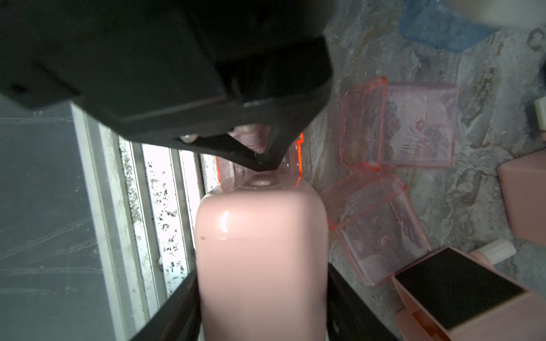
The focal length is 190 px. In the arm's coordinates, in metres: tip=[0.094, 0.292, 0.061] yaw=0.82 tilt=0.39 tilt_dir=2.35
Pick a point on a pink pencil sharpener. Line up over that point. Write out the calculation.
Pink pencil sharpener: pixel (260, 236)
Where the gripper would land: (265, 275)
Offset right in the picture ≈ -0.003 m
Offset up in the picture ≈ 0.028 m
Picture right, in the arm's axes = (cos(yaw), sin(yaw)) = (cos(0.82), sin(0.82)) = (0.682, 0.731)
Picture up, in the arm's axes = (-sin(yaw), cos(yaw)) = (-0.731, 0.682)
Move = offset right * picture right + offset up * picture up = -0.003 * (0.682, 0.731) + 0.028 * (-0.731, 0.682) = (-0.023, 0.017) m
Goal = tip + move = (0.094, 0.292) + (-0.023, 0.017) = (0.071, 0.309) m
Distance to move = sqrt((-0.023)^2 + 0.017^2) = 0.029 m
Lined up before the move (within 0.02 m)? 0.029 >= 0.02, so no
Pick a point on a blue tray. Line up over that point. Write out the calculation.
Blue tray: pixel (440, 29)
Where the gripper would land: (265, 275)
Offset right in the picture ≈ 0.125 m
Offset up in the picture ≈ 0.139 m
Picture right, in the arm's axes = (cos(yaw), sin(yaw)) = (cos(0.82), sin(0.82)) = (0.682, 0.731)
Picture up, in the arm's axes = (-sin(yaw), cos(yaw)) = (-0.731, 0.682)
Move = offset right * picture right + offset up * picture up = 0.125 * (0.682, 0.731) + 0.139 * (-0.731, 0.682) = (-0.016, 0.186) m
Goal = tip + move = (0.094, 0.292) + (-0.016, 0.186) = (0.078, 0.478) m
Distance to move = sqrt((-0.016)^2 + 0.186^2) = 0.187 m
Lined up before the move (within 0.02 m)? 0.187 >= 0.02, so no
